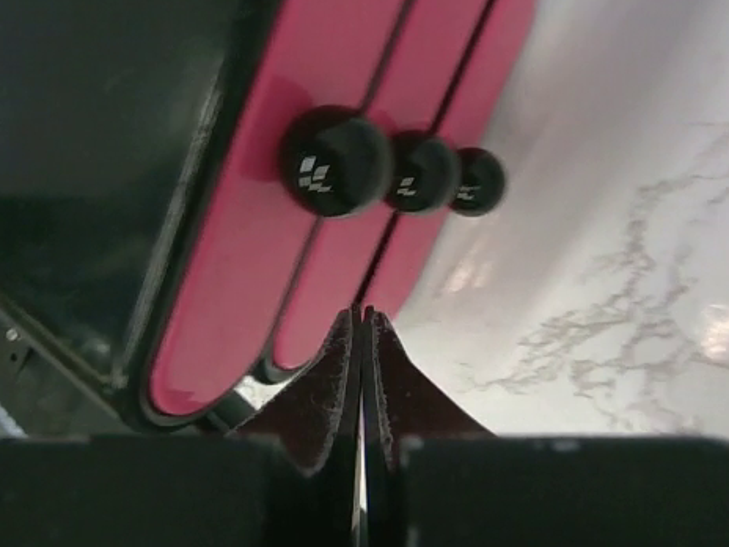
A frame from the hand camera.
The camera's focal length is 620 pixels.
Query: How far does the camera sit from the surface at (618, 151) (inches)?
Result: 10.7 inches or so.
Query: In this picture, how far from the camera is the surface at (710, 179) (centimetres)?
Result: It's 25.6 centimetres away.
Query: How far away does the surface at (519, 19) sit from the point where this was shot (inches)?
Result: Around 10.2 inches.
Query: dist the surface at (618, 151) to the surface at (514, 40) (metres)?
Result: ~0.068 metres
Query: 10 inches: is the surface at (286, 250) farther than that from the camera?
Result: Nope.
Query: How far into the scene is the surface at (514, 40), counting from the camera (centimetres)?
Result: 26.4 centimetres from the camera.
